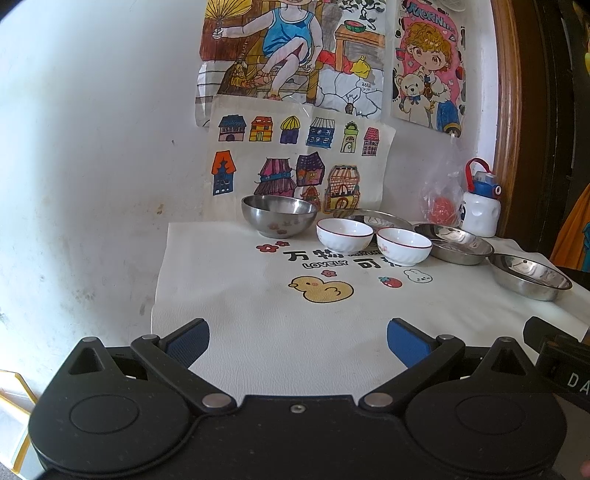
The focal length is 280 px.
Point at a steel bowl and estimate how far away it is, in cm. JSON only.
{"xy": [278, 215], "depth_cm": 41.3}
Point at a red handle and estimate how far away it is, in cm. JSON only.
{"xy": [469, 176], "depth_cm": 56.2}
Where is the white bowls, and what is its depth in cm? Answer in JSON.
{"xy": [403, 250], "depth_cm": 36.3}
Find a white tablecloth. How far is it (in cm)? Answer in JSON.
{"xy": [258, 332], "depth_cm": 23.3}
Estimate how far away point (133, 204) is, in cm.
43.6
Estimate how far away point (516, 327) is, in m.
0.244
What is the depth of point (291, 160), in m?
0.498
